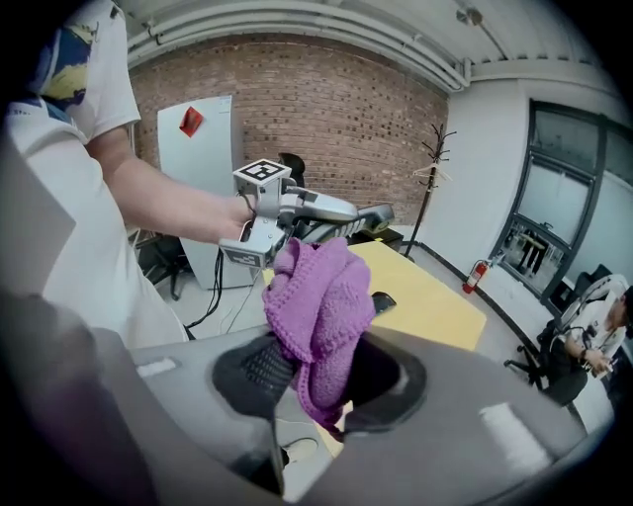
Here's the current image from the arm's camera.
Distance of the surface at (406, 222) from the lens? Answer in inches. 84.1 inches
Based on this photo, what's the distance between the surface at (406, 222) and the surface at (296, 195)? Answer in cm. 239.9 centimetres
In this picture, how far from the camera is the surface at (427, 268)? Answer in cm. 181.1 centimetres
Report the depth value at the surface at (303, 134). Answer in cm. 124.9 centimetres
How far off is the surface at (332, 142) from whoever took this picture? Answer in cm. 135.2 centimetres
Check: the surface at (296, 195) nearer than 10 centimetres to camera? Nope
